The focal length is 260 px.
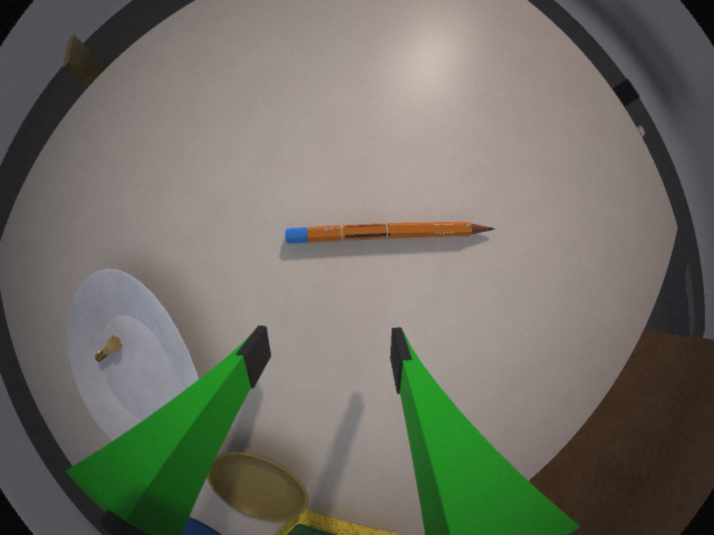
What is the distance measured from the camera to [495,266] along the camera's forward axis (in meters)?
0.175

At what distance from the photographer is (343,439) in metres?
0.164

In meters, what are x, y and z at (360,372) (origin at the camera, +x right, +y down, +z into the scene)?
(0.003, 0.071, 0.167)

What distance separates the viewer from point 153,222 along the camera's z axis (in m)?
0.162

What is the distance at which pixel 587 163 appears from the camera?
0.617ft

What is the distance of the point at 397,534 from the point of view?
16.1 centimetres

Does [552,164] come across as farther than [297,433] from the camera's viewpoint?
Yes

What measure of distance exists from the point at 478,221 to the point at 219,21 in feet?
1.143

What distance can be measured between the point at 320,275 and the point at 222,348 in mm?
89

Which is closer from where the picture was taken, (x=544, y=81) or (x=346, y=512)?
(x=346, y=512)

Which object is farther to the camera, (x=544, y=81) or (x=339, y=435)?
(x=544, y=81)

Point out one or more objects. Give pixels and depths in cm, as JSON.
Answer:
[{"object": "pencil", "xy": [382, 231], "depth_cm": 16.2}, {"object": "bolt", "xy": [112, 347], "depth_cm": 13.9}, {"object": "plate", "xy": [140, 358], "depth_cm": 15.3}, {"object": "bowl", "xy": [258, 486], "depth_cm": 15.4}]

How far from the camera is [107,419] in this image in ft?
0.440

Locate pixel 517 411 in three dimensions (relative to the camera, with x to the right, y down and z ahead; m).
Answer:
(0.139, 0.125, 0.172)

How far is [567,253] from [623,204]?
0.148 metres

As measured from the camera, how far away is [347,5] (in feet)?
0.591

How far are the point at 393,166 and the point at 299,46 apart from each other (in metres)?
0.153

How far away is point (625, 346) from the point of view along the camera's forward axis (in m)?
0.184
